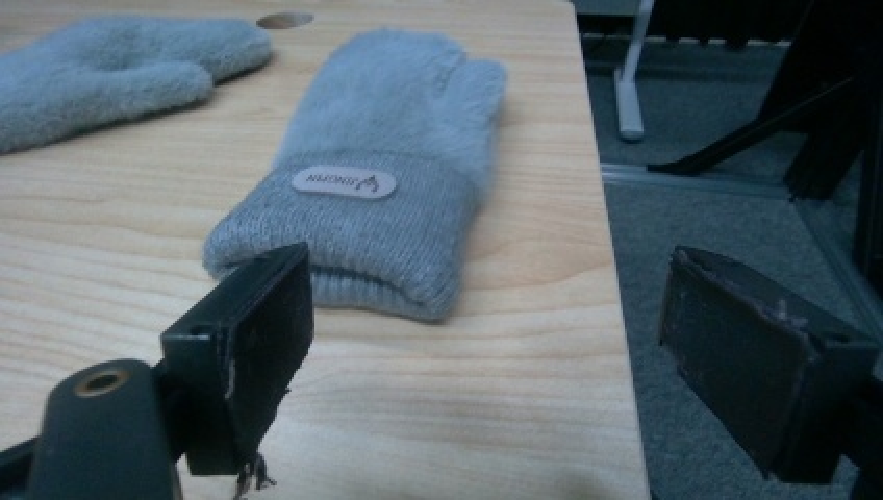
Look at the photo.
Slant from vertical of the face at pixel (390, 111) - 85°
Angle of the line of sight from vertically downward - 46°
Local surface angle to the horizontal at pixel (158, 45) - 26°
